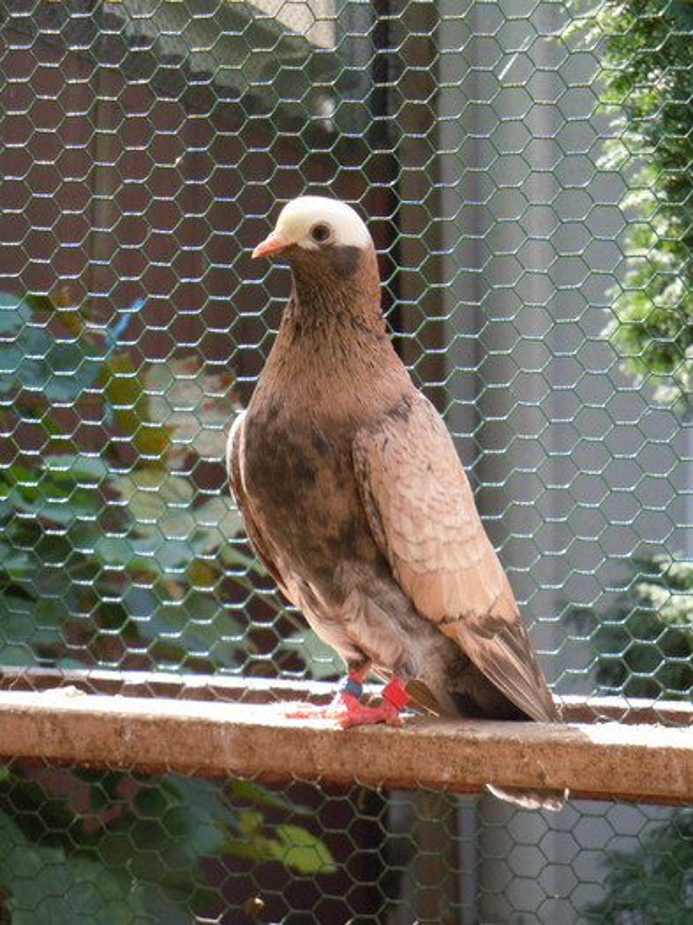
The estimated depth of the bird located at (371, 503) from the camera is 97.6 cm.
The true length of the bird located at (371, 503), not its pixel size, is 32.0 cm.
